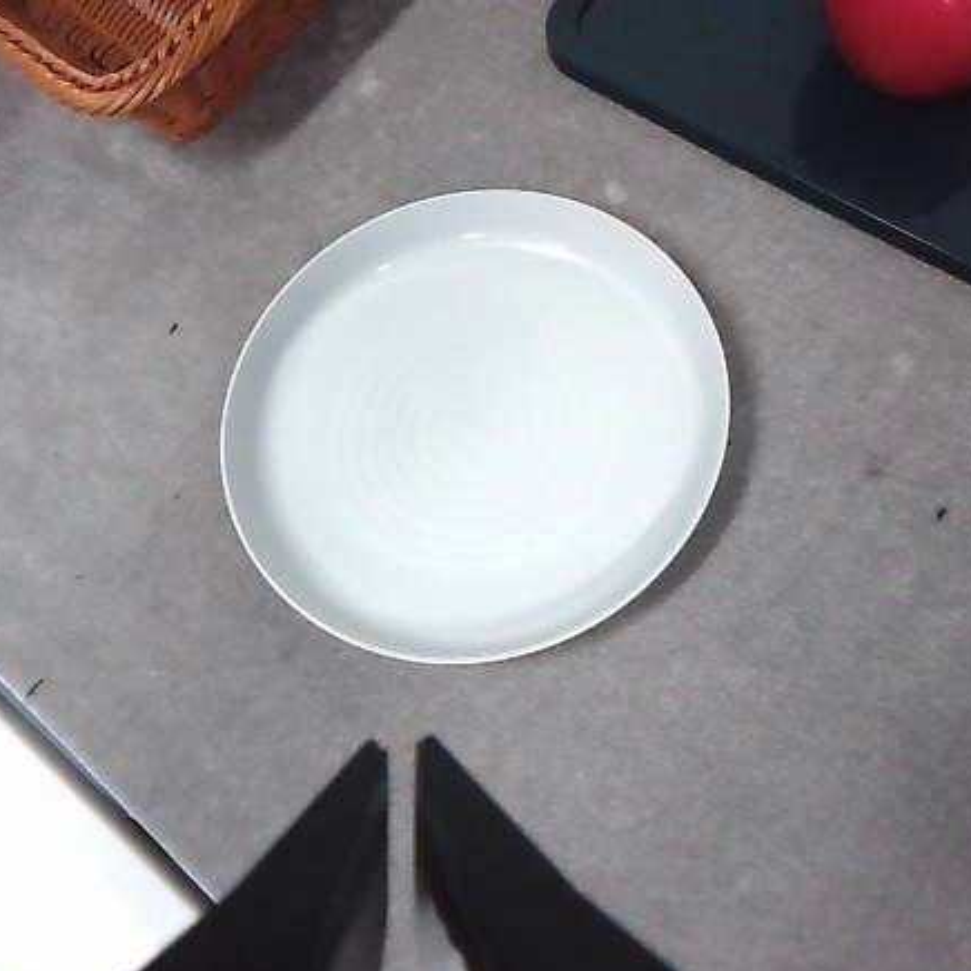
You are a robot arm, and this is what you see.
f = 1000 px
Question: The plate less wide than 12 centimeters?
[a] No
[b] Yes
Answer: a

Question: Between the tray and the tomato, which is further from where the shot was taken?
[a] the tray
[b] the tomato
Answer: a

Question: Roughly how far is the tomato @ (936,36) from the plate @ (473,426) in the actual scene?
[a] 19.7 centimeters
[b] 10.0 centimeters
Answer: a

